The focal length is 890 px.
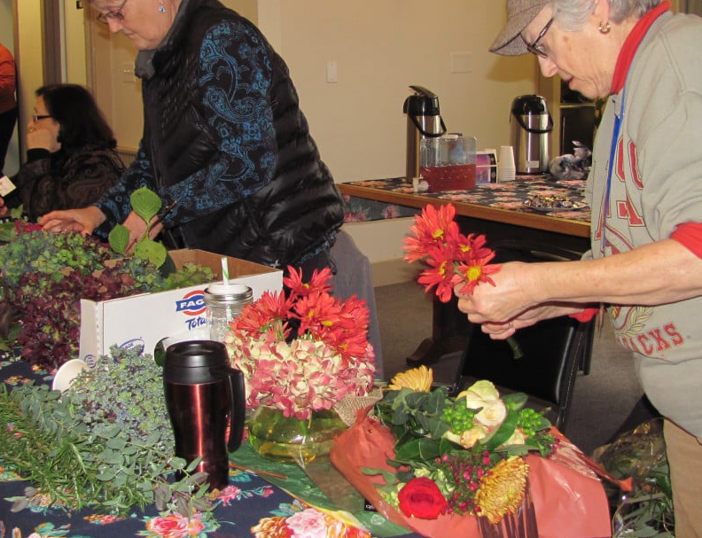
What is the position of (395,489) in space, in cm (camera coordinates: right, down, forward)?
(6, 28, 113)

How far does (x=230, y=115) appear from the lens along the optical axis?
2070 mm

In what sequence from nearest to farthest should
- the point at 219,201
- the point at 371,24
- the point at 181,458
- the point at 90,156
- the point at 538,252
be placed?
the point at 181,458 → the point at 219,201 → the point at 538,252 → the point at 90,156 → the point at 371,24

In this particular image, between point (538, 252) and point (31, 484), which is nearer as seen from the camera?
point (31, 484)

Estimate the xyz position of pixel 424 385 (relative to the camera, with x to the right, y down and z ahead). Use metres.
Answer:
(0.11, 0.17, 1.29)

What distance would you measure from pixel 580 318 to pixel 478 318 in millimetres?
404

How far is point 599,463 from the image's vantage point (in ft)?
5.97

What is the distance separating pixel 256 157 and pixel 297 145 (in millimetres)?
196

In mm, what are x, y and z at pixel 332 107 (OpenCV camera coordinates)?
(-120, -1071, 5894)

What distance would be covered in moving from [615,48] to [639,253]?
0.36 meters

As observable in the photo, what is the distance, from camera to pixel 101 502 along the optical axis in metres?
1.19

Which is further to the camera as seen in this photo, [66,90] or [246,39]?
[66,90]

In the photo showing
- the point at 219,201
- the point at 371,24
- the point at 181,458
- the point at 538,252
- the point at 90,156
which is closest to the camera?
the point at 181,458

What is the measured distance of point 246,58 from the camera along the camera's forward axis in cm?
210

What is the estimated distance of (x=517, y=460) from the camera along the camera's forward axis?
1.10 meters

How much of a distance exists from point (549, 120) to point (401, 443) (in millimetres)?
3560

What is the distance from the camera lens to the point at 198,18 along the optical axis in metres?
2.20

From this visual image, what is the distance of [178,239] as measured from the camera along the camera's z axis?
2.44 meters

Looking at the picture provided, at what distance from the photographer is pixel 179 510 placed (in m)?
1.15

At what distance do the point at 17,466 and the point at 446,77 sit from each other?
18.2 feet

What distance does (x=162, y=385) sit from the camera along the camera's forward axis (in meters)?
1.29

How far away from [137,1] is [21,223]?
0.63 m

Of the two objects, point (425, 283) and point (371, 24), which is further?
point (371, 24)
